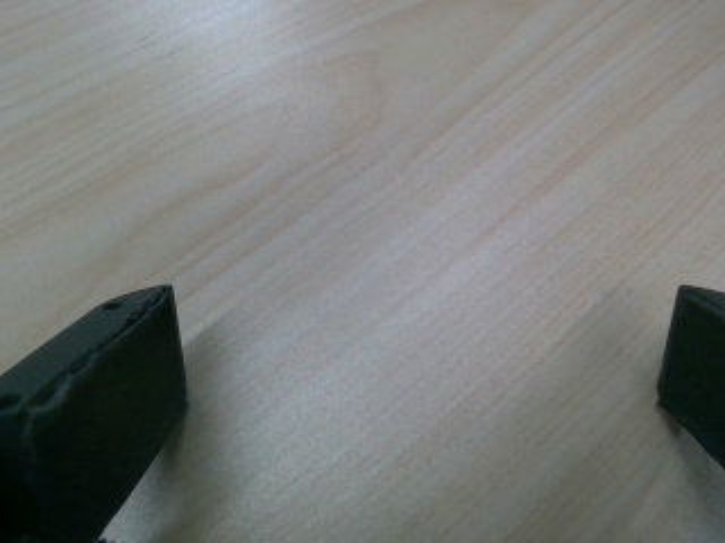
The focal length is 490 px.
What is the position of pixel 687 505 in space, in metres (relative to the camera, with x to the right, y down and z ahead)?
(0.061, 0.044, 0.091)

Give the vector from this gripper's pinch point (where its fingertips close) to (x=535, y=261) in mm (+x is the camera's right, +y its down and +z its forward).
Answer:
(29, -10, 0)

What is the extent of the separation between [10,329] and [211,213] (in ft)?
0.163

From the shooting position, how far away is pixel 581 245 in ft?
0.378

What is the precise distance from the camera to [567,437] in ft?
0.317

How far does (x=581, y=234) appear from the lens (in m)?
0.117

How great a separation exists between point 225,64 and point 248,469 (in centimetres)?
11.1

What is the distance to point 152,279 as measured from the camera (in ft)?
0.369

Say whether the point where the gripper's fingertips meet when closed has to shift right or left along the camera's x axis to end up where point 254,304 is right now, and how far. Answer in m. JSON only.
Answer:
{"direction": "left", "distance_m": 0.036}

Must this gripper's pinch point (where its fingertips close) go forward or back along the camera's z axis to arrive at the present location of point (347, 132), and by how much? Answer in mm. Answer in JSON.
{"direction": "forward", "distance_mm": 18}

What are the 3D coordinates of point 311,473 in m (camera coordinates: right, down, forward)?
(-0.010, 0.039, 0.094)

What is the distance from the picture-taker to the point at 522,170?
125 millimetres

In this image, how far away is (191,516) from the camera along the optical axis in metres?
0.091

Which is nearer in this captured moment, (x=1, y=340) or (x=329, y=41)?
(x=1, y=340)

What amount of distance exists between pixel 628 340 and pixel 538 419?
0.028 m

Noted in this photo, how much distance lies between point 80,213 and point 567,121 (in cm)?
12.8

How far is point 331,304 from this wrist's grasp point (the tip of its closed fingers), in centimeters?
1.9

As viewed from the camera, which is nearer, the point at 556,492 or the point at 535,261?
the point at 556,492

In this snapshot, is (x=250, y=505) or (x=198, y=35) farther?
(x=198, y=35)

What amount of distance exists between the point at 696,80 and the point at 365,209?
10.5 centimetres

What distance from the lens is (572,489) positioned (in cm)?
9.2

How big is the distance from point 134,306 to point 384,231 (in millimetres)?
60

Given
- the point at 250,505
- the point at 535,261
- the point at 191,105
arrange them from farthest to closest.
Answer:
the point at 191,105 > the point at 535,261 > the point at 250,505

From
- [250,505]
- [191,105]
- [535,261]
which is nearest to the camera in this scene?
[250,505]

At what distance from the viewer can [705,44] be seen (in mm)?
145

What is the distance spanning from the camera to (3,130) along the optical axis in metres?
0.133

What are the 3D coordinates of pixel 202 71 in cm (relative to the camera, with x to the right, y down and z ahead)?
(-4.6, -5.8, 14.2)
